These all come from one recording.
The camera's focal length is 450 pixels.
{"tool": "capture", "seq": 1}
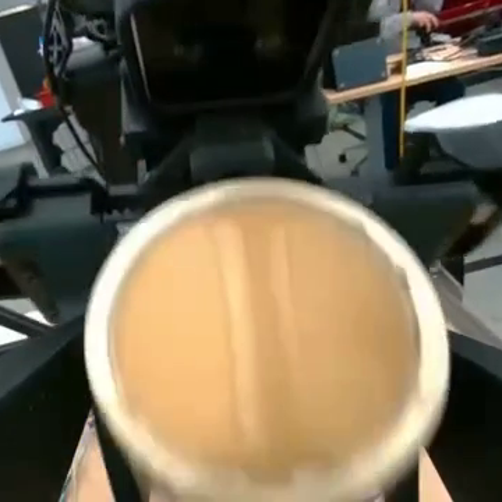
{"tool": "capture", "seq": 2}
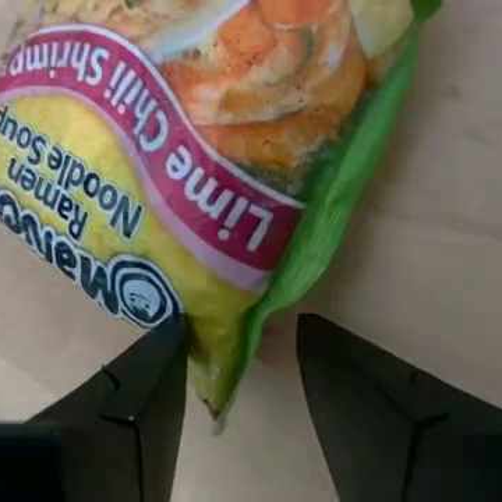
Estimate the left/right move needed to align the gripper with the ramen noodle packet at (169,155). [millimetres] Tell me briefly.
About 17 millimetres left.
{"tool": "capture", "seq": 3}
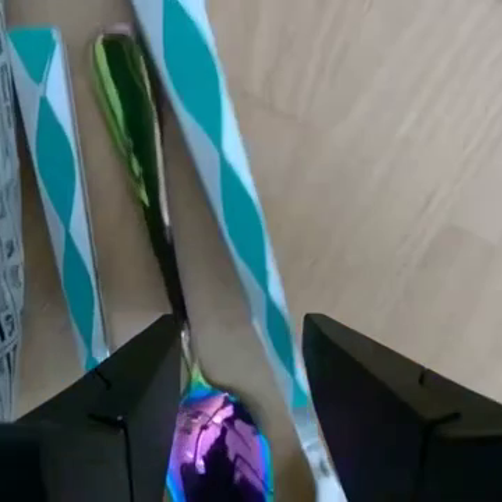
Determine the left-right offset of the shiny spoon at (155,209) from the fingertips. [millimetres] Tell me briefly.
21 millimetres left or so.
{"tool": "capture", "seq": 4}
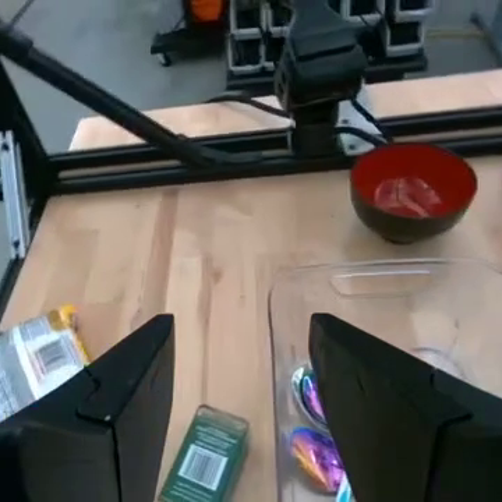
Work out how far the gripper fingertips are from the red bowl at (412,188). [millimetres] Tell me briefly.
The gap is 422 millimetres.
